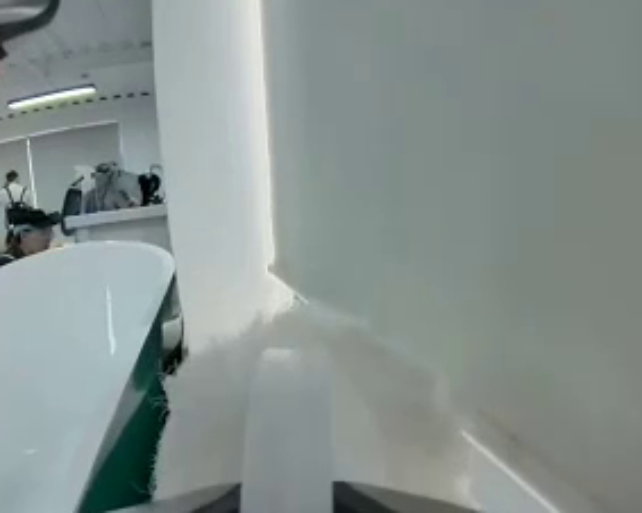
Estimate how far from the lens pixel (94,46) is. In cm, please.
298.9 centimetres
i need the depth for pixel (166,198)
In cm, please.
51.1 centimetres
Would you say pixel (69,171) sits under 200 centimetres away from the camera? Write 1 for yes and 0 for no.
0
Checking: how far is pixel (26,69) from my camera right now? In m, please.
2.902 metres
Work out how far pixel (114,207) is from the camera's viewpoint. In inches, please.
52.0 inches
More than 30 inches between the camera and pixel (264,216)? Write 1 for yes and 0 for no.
0
